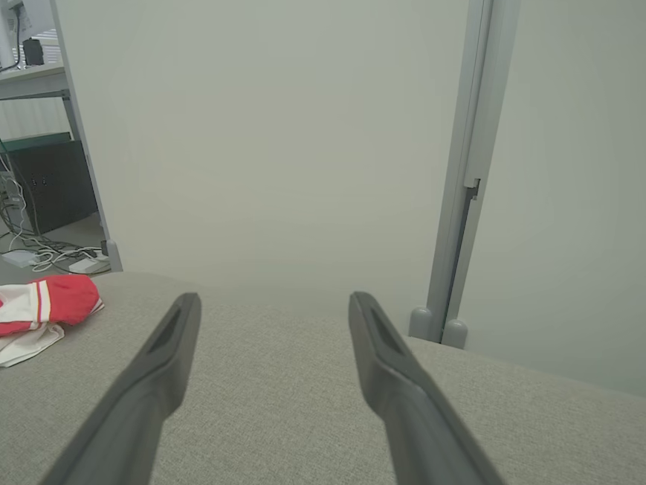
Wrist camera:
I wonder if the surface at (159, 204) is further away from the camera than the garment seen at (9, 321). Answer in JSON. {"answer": true}
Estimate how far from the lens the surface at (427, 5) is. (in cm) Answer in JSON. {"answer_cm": 59.7}
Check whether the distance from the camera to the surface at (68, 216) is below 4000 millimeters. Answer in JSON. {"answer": true}
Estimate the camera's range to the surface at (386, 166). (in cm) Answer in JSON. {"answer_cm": 70.2}
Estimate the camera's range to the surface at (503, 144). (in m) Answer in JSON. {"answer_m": 0.606}
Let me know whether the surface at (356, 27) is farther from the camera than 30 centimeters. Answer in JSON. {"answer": true}
